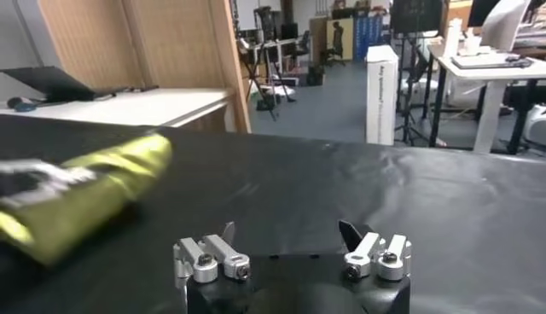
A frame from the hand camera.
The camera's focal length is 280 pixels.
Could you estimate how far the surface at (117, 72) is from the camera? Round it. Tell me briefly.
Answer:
About 7ft from the camera.
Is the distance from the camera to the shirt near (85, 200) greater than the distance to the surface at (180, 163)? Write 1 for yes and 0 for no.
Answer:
0
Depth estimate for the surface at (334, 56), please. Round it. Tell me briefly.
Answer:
About 21ft from the camera.
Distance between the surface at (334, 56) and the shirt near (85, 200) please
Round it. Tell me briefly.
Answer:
Roughly 22ft.
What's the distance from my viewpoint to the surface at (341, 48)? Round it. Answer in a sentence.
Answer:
The camera is 20ft from the surface at (341, 48).
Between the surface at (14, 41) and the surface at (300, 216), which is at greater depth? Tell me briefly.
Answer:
The surface at (14, 41).
